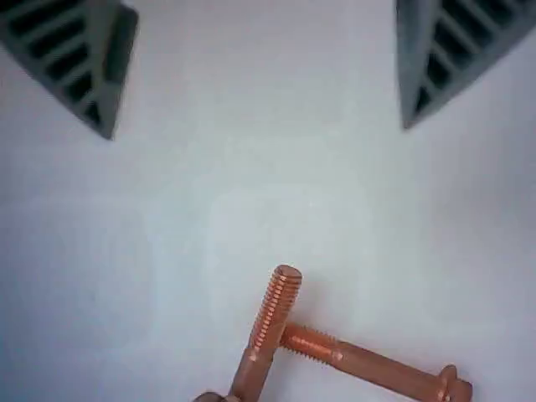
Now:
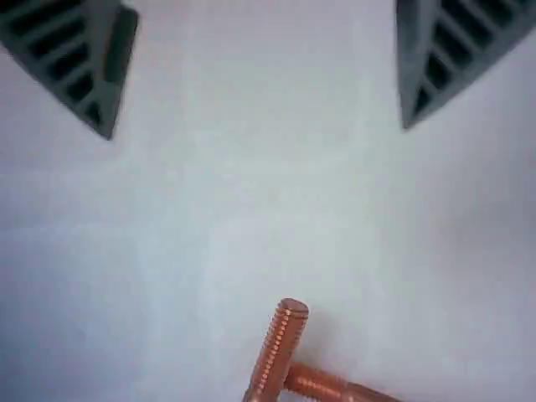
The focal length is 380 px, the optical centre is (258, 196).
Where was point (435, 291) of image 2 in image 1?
[428, 300]
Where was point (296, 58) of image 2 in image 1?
[295, 84]
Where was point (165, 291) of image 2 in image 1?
[172, 299]
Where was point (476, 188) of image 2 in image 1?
[463, 203]
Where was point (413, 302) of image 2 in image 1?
[407, 311]
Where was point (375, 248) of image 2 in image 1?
[370, 259]
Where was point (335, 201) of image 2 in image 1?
[332, 215]
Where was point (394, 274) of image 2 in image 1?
[389, 284]
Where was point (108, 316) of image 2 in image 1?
[118, 323]
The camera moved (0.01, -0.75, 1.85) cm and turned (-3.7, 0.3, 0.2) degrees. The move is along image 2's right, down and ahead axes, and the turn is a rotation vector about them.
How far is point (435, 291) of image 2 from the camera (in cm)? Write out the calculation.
Same point in image 1: (428, 300)
Lens distortion: small
Without the rotation = (428, 300) rotated by (3.7, -0.3, -0.2) degrees = (423, 273)
Disparity in y = 273 - 291 = -18 px
Pixels from centre = 273 - 196 = 77 px
Depth = (focal length * move down - pixels from centre * move ahead) / disparity = (380 * (-0.75) - 77 * 1.85) / (-18) = (-285 - 142.45) / (-18) = -427.45 / (-18) = 23.7 cm
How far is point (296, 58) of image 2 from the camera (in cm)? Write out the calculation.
Same point in image 1: (295, 84)
Lens distortion: small
Without the rotation = (295, 84) rotated by (3.7, -0.3, -0.2) degrees = (293, 57)
Disparity in x = 293 - 296 = -3 px, too small to triangulate
Depth ≈ 24.9 cm
